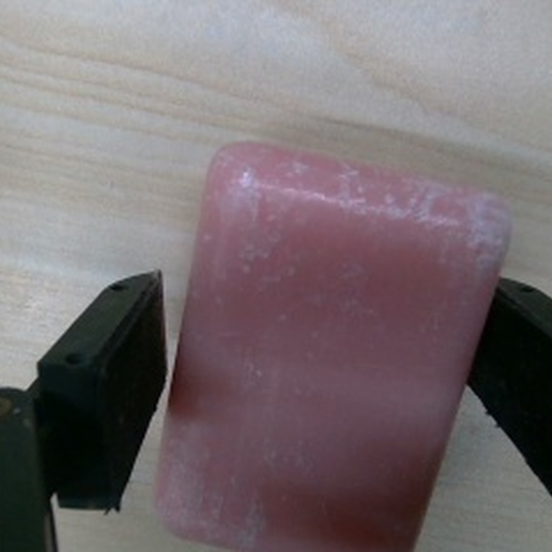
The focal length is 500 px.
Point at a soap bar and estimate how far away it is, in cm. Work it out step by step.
Location: (350, 251)
Edges: (183, 333), (461, 389)
Span in pixels = √((461 - 183)² + (389 - 333)²) = 284 px
Actual span ≈ 4.3 cm
Distance from the camera = focal length · actual span / span in pixels = 500 · 4.3 / 284 = 7.6 cm
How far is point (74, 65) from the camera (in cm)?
10.9
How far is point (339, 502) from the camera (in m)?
0.079
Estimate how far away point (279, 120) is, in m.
0.109
